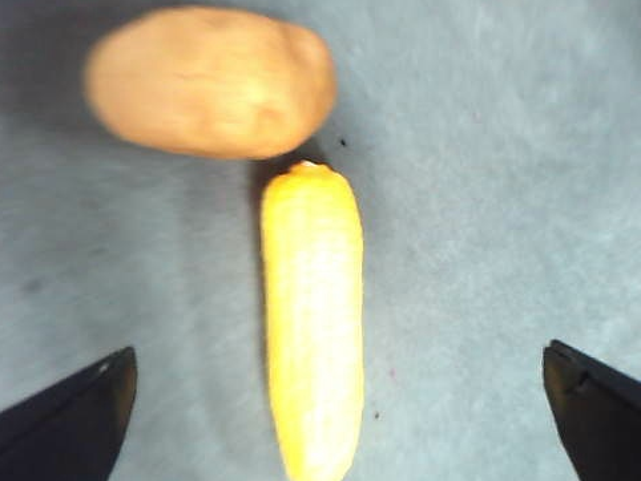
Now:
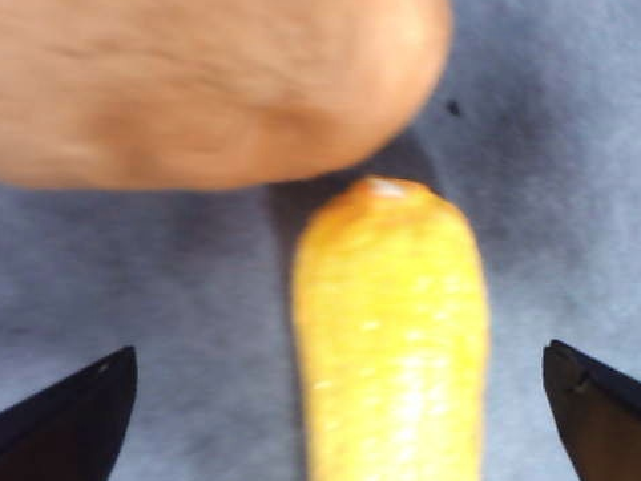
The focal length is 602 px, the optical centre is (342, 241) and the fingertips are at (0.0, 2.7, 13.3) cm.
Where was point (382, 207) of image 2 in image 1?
[306, 171]
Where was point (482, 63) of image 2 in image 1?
[356, 120]
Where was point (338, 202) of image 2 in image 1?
[284, 172]
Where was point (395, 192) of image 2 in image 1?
[313, 165]
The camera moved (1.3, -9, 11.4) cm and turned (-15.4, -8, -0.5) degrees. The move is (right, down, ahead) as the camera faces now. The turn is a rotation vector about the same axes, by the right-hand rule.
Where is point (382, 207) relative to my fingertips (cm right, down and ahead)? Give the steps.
Match in image 1: (306, 171)
Lens distortion: small
With the camera's turn undone = (306, 171) rotated by (15.4, 8, 0.5) degrees = (393, -3)
Parallax in y = -3 - 207 = -210 px
Pixels from centre = -3 - 241 = -244 px
Depth = (focal length · move down - pixels from centre · move ahead) / parallax = (602 · (-9) - (-244) · 11.4) / (-210) = (-5418 - (-2781.6)) / (-210) = -2636.4 / (-210) = 12.6 cm
Right of the camera = (x - centre x) · depth / focal length = (382 - 342) · 12.6 / 602 = 0.8 cm
Down from the camera = (y - centre y) · depth / focal length = (207 - 241) · 12.6 / 602 = -0.7 cm
From the fingertips = (right, down, depth) - fingertips = (0.8, -0.7, 12.6) - (0.0, 2.7, 13.3) = (0.8, -3.4, -0.7) cm
Would closing now pinch that exact spot? no
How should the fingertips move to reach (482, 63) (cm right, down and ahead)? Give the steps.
Match in image 1: (356, 120)
Lens distortion: small
With the camera's turn undone = (356, 120) rotated by (15.4, 8, 0.5) degrees = (449, -66)
Parallax in y = -66 - 63 = -129 px
Pixels from centre = -66 - 241 = -307 px
Depth = (focal length · move down - pixels from centre · move ahead) / parallax = (602 · (-9) - (-307) · 11.4) / (-129) = (-5418 - (-3499.8)) / (-129) = -1918.2 / (-129) = 14.9 cm
Right of the camera = (x - centre x) · depth / focal length = (482 - 342) · 14.9 / 602 = 3.5 cm
Down from the camera = (y - centre y) · depth / focal length = (63 - 241) · 14.9 / 602 = -4.4 cm
From the fingertips = (right, down, depth) - fingertips = (3.5, -4.4, 14.9) - (0.0, 2.7, 13.3) = (3.5, -7.1, 1.6) cm
Would closing now pinch that exact spot? no
